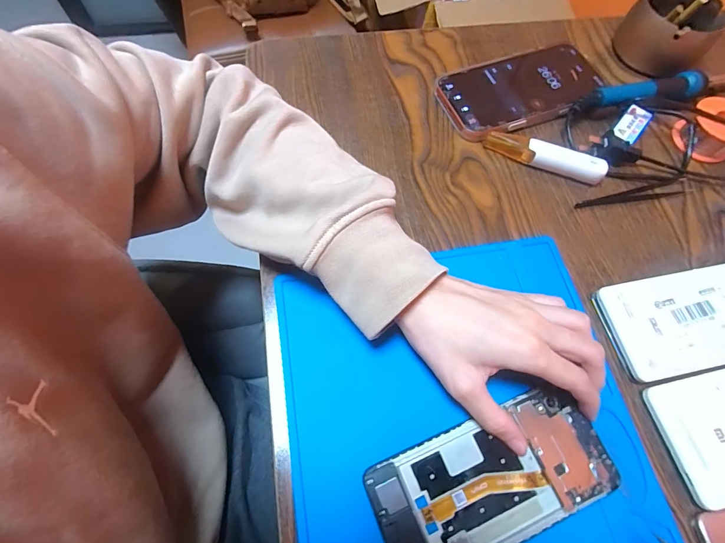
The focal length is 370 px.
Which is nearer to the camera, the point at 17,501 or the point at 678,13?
the point at 17,501

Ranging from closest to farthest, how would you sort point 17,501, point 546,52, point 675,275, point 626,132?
point 17,501
point 675,275
point 626,132
point 546,52

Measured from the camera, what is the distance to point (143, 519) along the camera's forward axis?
269 millimetres

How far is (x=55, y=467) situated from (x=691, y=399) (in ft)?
1.297

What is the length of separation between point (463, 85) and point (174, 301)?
39.4 cm

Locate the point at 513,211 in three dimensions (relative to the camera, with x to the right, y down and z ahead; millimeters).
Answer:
(131, -53, 322)

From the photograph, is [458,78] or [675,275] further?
[458,78]

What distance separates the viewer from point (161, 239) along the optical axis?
64.5cm

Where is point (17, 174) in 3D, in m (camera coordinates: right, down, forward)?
(-0.164, -0.046, 0.176)

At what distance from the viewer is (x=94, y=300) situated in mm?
247

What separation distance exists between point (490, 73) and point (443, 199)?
0.153 m

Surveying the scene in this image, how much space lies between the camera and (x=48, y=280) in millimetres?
213

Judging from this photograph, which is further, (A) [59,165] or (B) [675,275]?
(B) [675,275]

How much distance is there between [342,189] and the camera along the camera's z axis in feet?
0.816

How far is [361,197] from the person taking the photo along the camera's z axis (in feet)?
0.779

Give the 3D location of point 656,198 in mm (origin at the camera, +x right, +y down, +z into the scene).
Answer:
(262, -65, 331)

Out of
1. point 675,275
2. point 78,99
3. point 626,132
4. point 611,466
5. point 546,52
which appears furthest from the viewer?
point 546,52

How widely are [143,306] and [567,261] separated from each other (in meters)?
0.339

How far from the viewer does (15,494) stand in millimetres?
177

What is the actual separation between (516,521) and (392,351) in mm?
125

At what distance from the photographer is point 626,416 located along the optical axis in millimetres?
256

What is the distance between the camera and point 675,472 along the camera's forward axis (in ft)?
0.794

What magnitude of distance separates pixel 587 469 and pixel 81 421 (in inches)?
12.41
